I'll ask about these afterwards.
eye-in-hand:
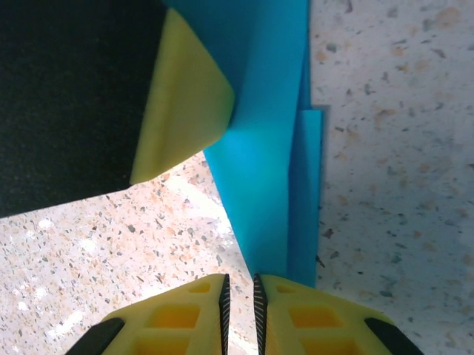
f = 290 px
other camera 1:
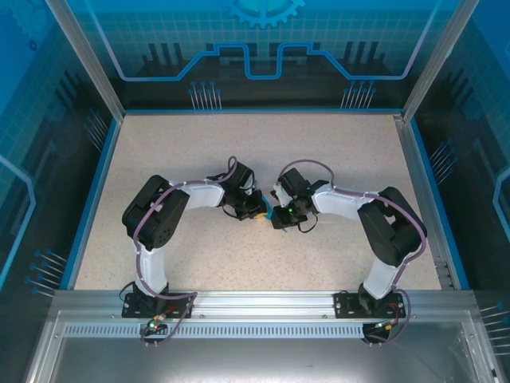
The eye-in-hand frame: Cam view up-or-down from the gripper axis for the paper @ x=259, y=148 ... Up.
